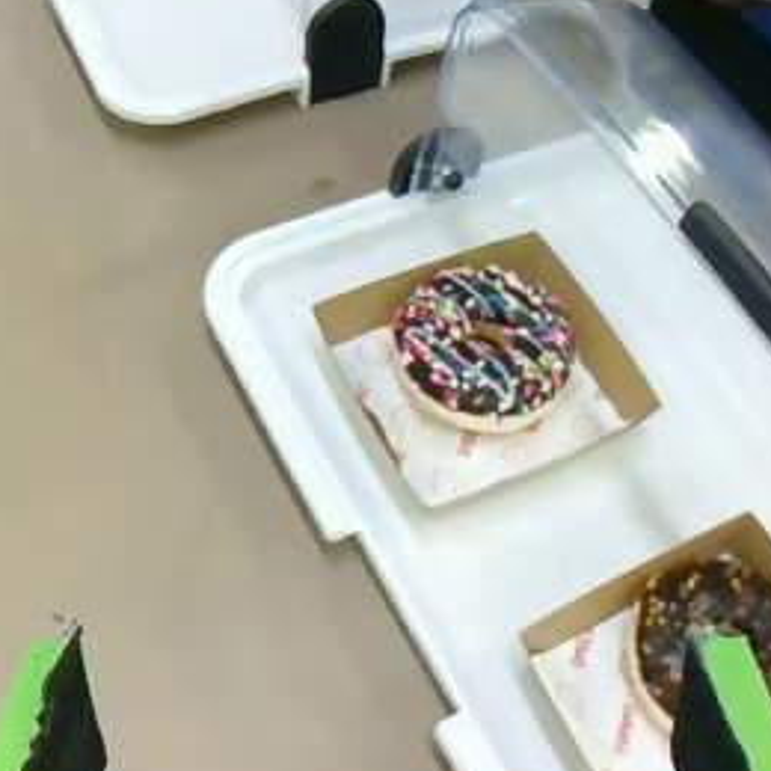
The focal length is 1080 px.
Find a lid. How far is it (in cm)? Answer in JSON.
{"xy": [550, 72], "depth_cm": 44.5}
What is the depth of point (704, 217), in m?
0.39
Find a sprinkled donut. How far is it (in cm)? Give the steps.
Position in the image: (484, 342)
Opposite edges: (395, 349), (573, 349)
Size in the image = 573 - 395 = 178 px
Physical size ≈ 9.0 cm
Distance = focal length × physical size / size in the image = 1080 × 9.0 / 178 = 54.6 cm
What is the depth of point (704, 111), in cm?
44.9
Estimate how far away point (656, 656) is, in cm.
46.7
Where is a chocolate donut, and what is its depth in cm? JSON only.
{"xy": [722, 594], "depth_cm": 48.1}
